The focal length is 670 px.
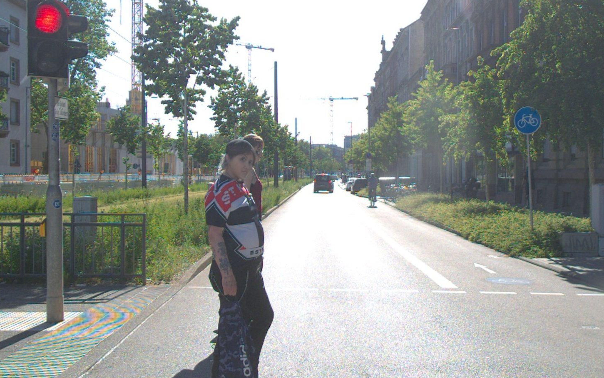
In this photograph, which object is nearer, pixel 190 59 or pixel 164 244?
pixel 164 244

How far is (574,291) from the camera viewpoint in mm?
9536

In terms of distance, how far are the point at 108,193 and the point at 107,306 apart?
1229 inches

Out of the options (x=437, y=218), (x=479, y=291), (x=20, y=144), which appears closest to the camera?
(x=479, y=291)

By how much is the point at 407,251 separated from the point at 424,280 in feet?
14.0

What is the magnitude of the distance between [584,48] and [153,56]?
990 centimetres

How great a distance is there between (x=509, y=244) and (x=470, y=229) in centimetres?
374

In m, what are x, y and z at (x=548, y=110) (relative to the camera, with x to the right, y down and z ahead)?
(5.47, -1.67, 14.71)

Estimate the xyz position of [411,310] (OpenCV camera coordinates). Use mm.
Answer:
(1290, 1366, 7929)

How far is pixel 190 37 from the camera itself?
52.8ft

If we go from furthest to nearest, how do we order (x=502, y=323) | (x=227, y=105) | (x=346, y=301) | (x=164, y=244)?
1. (x=227, y=105)
2. (x=164, y=244)
3. (x=346, y=301)
4. (x=502, y=323)

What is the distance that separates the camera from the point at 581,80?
14.7 meters

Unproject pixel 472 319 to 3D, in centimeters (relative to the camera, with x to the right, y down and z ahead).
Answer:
(194, 141, 759)

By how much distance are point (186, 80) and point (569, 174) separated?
61.3 ft

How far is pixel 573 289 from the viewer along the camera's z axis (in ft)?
31.8

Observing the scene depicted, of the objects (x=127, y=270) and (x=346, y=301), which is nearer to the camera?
(x=346, y=301)

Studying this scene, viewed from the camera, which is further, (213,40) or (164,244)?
(213,40)

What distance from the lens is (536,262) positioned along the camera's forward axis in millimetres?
13093

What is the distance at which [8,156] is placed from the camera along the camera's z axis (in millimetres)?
54509

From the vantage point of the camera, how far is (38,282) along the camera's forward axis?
969 centimetres

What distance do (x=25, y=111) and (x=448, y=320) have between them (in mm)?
56474

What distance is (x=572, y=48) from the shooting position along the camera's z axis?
16106mm

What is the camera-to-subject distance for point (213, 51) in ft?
52.7
